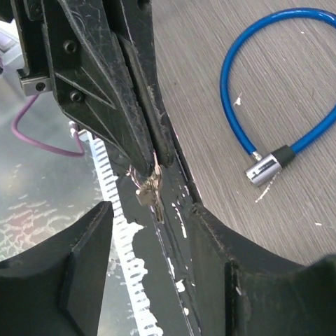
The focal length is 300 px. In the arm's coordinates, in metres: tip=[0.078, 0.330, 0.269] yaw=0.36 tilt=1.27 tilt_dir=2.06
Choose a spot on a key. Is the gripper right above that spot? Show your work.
Key: at (148, 190)
Where the gripper would land: (234, 254)
Error right in the picture ≈ -0.003 m
Error up in the picture ≈ 0.011 m
Picture right, in the arm's axes = (cos(yaw), sin(yaw)) = (cos(0.36), sin(0.36)) = (0.936, 0.352)
Picture up, in the arm's axes = (-sin(yaw), cos(yaw)) = (-0.352, 0.936)
Move = error right * picture right + error up * picture up = -0.003 * (0.936, 0.352) + 0.011 * (-0.352, 0.936) = (-0.007, 0.009) m
Target = tip + move = (0.078, 0.330) + (-0.007, 0.009) = (0.071, 0.339) m
Distance to move = sqrt((-0.007)^2 + 0.009^2) = 0.011 m
Lined up (within 0.02 m)? 0.011 < 0.02, so yes
